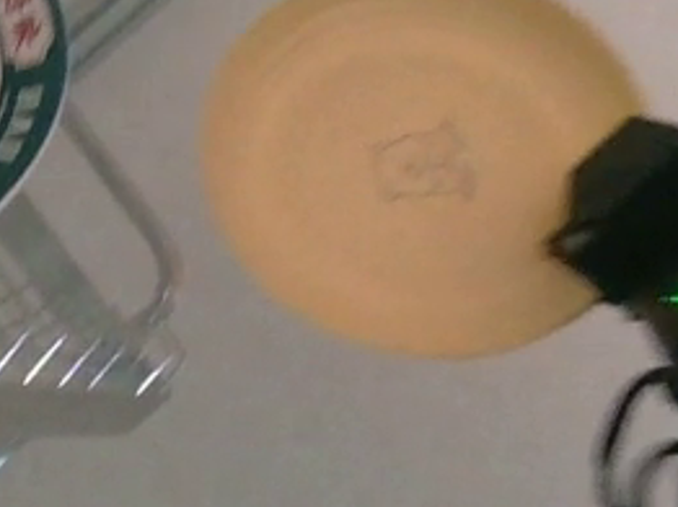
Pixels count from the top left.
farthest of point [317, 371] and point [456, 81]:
point [317, 371]
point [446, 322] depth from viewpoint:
41.4 cm
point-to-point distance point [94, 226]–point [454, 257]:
41.7 cm
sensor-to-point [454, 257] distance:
43.7 cm
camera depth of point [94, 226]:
77.8 cm
